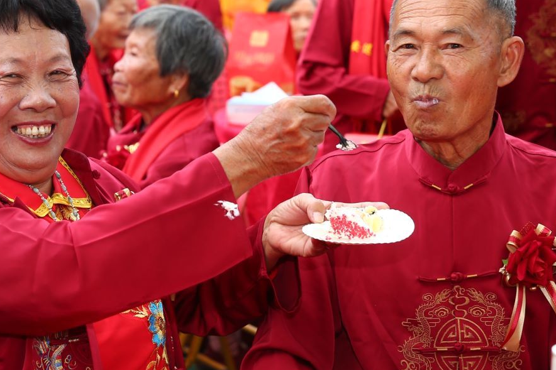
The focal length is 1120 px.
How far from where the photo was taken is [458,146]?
258 cm

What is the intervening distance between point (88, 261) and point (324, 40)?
2.98 meters

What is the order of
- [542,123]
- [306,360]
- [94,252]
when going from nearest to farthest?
1. [94,252]
2. [306,360]
3. [542,123]

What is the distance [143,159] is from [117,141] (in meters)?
0.34

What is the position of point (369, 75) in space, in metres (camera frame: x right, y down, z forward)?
(0.38, -0.46, 4.70)

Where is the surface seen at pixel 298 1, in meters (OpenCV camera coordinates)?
(0.12, -1.08, 6.53)

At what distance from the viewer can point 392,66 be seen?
2582 millimetres

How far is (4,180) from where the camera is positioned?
2251mm

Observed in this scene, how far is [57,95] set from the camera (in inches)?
88.5

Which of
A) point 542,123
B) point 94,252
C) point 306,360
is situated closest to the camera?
point 94,252

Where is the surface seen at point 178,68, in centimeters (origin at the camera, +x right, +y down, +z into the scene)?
(-38, -44, 424)

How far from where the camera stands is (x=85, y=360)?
7.17ft

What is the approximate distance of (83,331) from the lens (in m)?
2.20

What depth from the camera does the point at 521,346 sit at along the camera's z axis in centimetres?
242

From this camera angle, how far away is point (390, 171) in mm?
2598

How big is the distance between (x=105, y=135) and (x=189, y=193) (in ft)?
8.76

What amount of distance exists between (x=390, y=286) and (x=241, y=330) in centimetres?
281

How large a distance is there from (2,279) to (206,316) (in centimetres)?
66

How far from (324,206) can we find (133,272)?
19.1 inches

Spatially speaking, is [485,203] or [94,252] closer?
[94,252]

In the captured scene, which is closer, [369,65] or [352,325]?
[352,325]

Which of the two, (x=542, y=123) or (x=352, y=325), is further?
(x=542, y=123)

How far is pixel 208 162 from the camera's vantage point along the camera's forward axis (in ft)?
6.70
